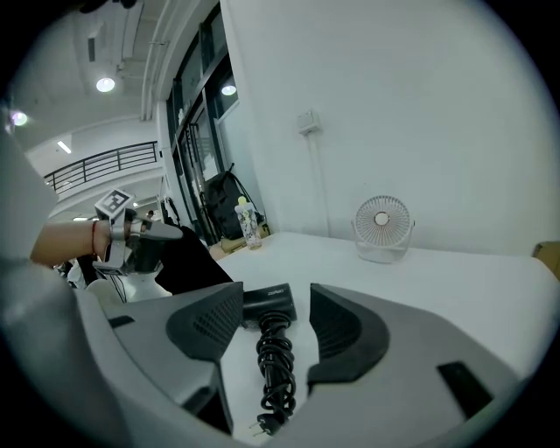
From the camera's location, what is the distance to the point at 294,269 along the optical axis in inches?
15.76

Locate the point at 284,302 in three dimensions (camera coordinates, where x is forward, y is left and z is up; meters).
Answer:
(0.203, -0.013, -0.141)

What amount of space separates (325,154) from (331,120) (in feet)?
0.456

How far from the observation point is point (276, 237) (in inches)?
27.38

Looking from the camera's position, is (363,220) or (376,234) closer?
(376,234)

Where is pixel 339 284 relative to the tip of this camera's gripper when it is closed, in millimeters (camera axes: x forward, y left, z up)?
(183, -163, -110)

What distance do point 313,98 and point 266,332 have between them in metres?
0.735

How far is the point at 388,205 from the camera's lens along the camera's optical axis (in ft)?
0.946

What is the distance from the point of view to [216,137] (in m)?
1.454

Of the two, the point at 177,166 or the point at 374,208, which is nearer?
the point at 374,208

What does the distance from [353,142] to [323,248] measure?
0.415 metres

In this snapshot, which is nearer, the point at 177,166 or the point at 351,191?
the point at 351,191

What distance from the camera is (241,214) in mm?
548

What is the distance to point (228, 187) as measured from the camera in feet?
2.448

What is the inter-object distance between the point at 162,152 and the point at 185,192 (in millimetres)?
1441

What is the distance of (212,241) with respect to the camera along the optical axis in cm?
267.2

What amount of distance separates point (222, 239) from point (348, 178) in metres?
0.766

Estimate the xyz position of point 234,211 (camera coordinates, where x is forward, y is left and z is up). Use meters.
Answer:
(0.690, 0.232, 0.043)

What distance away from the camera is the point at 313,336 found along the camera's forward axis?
0.610ft

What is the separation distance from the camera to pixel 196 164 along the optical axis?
2000mm

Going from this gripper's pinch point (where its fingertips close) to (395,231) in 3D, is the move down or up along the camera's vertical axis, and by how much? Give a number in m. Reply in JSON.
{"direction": "up", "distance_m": 0.023}

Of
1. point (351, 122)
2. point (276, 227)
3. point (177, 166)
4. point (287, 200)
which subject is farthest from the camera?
point (177, 166)

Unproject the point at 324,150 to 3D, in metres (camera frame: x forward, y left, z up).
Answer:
(0.491, -0.194, 0.286)

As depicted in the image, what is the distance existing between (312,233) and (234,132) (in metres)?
1.393

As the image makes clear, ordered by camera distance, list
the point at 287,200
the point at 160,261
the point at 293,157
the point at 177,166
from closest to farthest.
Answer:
the point at 160,261, the point at 293,157, the point at 287,200, the point at 177,166

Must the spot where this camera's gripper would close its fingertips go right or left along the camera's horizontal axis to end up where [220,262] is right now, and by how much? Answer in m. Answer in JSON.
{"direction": "left", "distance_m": 0.243}

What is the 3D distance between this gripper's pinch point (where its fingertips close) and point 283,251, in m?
0.430
